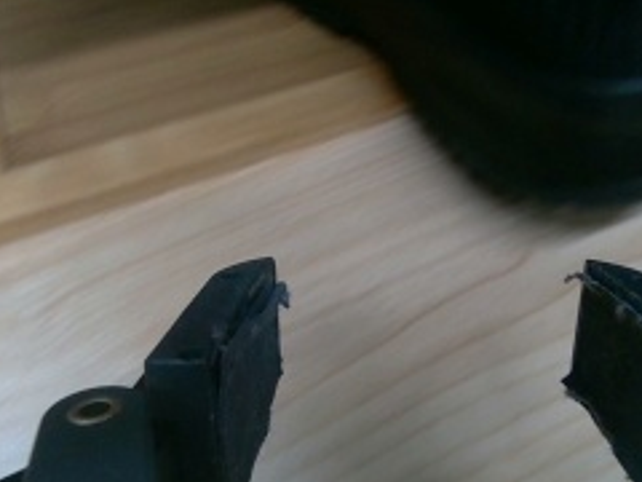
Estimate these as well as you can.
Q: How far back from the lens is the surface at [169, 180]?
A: Roughly 0.197 meters from the viewpoint.
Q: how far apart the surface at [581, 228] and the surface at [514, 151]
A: About 0.041 meters.
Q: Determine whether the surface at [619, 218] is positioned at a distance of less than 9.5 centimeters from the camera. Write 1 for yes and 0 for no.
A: 0
